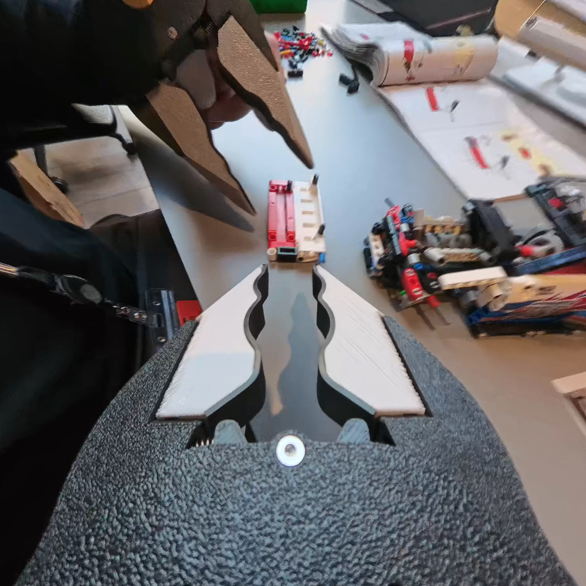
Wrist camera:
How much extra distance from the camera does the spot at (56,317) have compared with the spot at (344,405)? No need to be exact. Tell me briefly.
Around 4 in, I think.
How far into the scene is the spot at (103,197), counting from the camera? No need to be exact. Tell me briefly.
The depth is 45 in.
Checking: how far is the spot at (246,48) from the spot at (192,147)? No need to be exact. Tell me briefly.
3 in or so.
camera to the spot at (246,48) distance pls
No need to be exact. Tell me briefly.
I'd estimate 6 in.
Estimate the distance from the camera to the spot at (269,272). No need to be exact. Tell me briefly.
Depth: 8 in.
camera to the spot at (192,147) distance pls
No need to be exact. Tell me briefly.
Approximately 7 in.
